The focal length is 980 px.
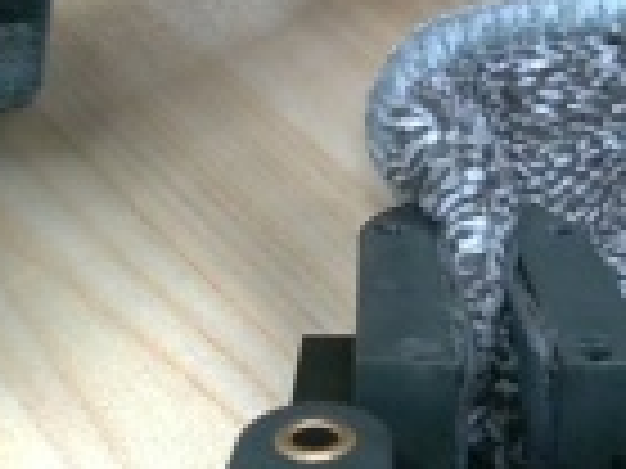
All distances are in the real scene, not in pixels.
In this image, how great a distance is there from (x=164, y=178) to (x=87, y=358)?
0.03 m

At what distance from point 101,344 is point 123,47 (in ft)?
0.15

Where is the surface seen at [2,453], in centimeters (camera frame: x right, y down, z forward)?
(-3.3, 2.3, 10.8)

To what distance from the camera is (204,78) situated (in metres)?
0.14

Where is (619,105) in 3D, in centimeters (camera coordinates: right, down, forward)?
(3.7, -1.6, 11.6)

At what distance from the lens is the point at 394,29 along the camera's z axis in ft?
0.46

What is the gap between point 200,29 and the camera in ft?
0.46

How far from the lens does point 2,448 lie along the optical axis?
10.8 centimetres

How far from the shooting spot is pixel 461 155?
96 mm

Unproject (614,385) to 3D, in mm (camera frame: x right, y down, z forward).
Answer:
(23, 11, 72)

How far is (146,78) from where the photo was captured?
135 millimetres

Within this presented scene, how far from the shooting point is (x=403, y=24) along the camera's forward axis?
139 mm

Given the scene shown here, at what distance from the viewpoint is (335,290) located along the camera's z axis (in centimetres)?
11.7

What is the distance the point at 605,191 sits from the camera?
111 millimetres
